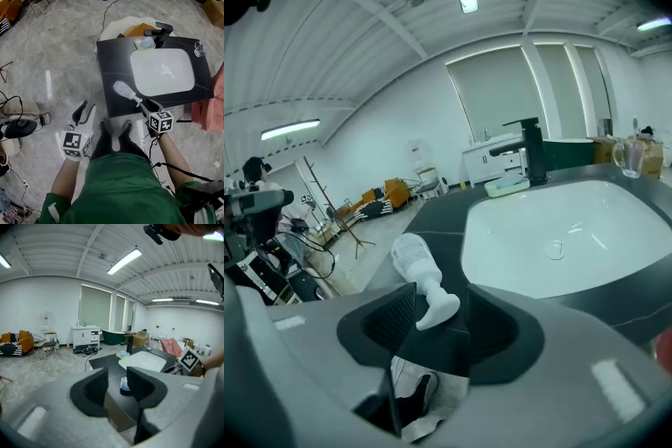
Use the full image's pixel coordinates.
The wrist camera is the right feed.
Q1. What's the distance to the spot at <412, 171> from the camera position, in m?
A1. 2.863m

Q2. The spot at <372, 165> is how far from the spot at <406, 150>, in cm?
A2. 107.6cm

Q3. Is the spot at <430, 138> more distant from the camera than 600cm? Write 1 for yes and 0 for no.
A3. 0

